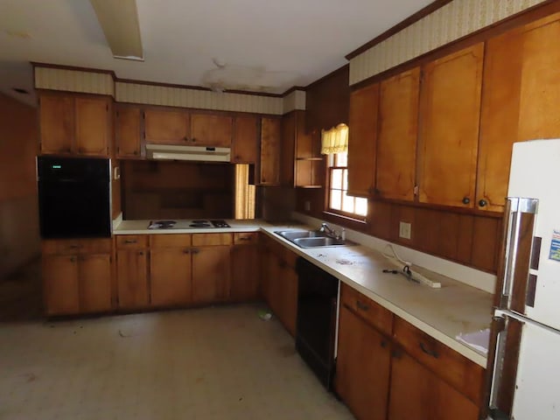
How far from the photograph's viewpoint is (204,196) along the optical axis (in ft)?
17.7

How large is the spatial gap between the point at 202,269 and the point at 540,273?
326 centimetres

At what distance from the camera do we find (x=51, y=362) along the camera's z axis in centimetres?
274

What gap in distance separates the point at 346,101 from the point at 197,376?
2.50m

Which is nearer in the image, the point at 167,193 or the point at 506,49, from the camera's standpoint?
the point at 506,49

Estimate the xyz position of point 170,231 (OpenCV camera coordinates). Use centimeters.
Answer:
(-113, 22, 366)

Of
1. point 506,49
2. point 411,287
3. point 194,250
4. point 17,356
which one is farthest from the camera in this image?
point 194,250

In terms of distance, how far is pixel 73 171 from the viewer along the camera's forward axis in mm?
3289

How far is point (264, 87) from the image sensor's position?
3.90m

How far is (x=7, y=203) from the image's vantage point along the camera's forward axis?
4.79 metres

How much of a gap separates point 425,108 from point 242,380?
7.10 ft

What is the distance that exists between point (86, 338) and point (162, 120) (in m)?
2.26

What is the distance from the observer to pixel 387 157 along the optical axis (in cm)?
229

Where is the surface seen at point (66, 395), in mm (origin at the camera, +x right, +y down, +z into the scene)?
(-1414, 1223, 2359)

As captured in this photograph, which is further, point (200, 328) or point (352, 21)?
point (200, 328)

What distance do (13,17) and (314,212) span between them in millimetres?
2930

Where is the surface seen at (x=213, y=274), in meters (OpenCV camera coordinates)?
(-0.72, 0.69, 3.84)

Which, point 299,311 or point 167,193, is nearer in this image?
point 299,311

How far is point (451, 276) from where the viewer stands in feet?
6.83

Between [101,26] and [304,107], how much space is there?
2157 millimetres

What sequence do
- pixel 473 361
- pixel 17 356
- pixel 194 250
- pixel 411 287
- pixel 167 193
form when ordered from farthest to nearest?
pixel 167 193
pixel 194 250
pixel 17 356
pixel 411 287
pixel 473 361

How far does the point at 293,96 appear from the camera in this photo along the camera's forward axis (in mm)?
3906

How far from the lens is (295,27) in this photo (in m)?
2.33
